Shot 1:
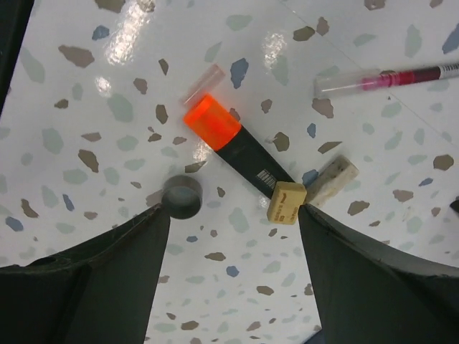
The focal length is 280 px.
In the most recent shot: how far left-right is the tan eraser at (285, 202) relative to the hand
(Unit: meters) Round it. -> right: 0.04m
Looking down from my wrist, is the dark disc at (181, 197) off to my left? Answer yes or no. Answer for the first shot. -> yes
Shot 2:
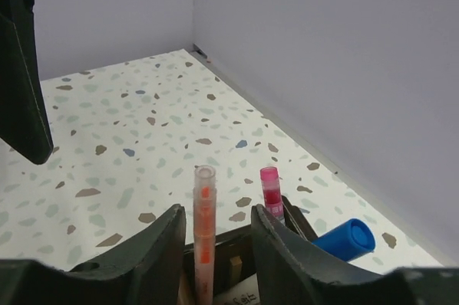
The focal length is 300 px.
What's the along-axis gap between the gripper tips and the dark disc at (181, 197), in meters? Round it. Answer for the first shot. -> ~0.05m
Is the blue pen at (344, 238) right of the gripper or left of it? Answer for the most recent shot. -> right
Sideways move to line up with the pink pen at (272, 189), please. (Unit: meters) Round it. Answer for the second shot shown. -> right: 0.03m
